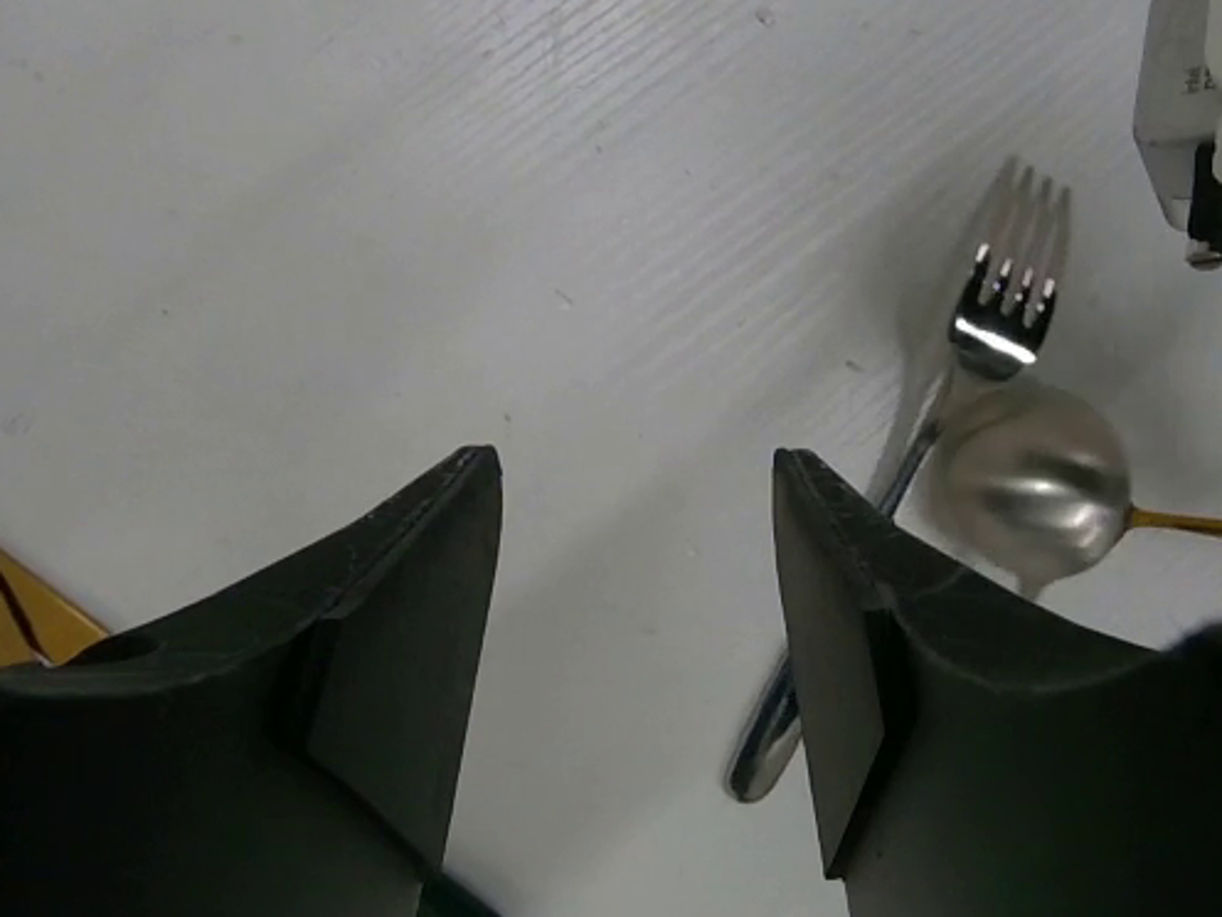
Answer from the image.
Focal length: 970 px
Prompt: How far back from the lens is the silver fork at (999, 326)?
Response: 25.2 centimetres.

